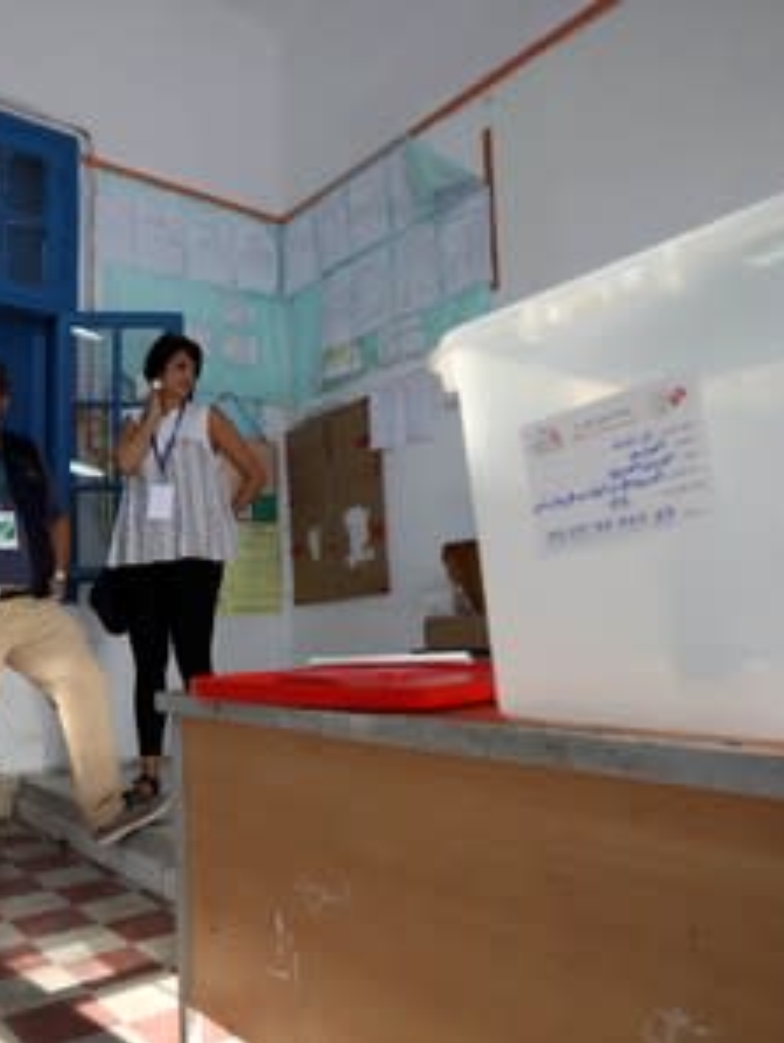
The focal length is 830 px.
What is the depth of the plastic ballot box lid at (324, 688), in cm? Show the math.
Edge pixels: (190, 692), (494, 686)
Physical span ≈ 27.3 cm
Span in pixels = sqrt((494 - 190)^2 + (692 - 686)^2) = 304 px
Depth = focal length * physical span / span in pixels = 830 * 27.3 / 304 = 74.5 cm
